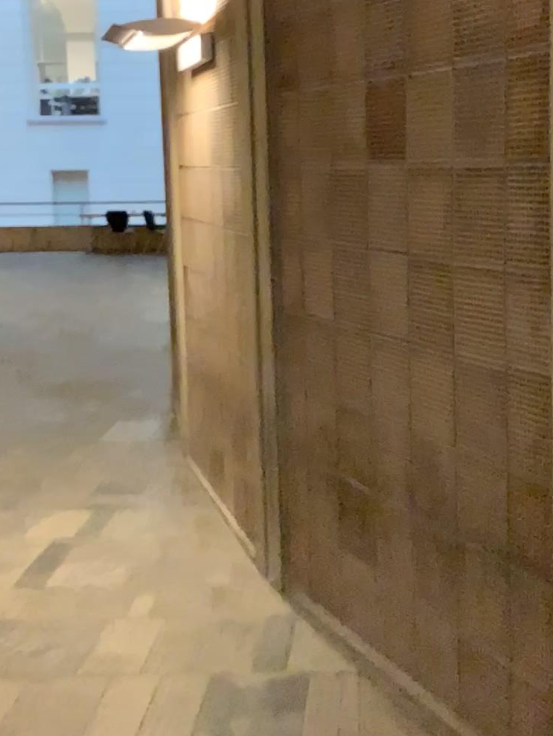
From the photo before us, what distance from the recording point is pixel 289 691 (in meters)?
3.62

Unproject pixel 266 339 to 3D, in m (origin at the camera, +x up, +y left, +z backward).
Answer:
(0.10, 0.04, -4.38)

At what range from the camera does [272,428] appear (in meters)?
4.40

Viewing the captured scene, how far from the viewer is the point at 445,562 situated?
327 centimetres

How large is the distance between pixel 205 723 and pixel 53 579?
4.45 feet

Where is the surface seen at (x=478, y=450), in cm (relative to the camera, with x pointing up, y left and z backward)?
(-21, -52, -305)

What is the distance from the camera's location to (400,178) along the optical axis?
3299 mm

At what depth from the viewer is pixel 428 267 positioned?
319 centimetres

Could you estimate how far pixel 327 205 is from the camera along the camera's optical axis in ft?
12.4

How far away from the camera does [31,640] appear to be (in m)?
4.07

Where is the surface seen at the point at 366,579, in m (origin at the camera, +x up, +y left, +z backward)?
(-0.66, -0.28, -3.75)

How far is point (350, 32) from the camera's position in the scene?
3.51m

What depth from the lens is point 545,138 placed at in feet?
8.48
